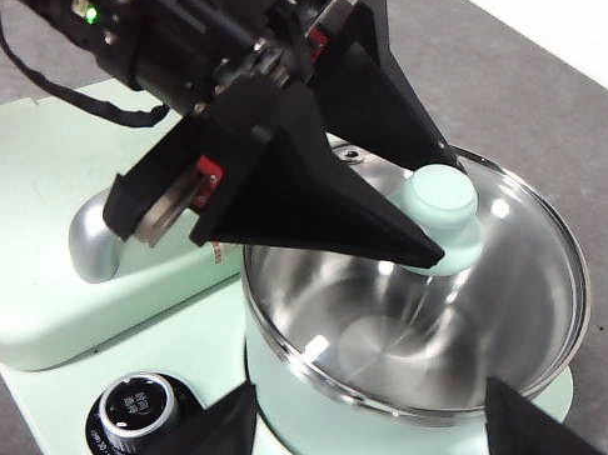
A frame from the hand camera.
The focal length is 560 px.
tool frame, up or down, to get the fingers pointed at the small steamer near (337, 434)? down
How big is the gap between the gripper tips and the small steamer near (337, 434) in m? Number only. 0.126
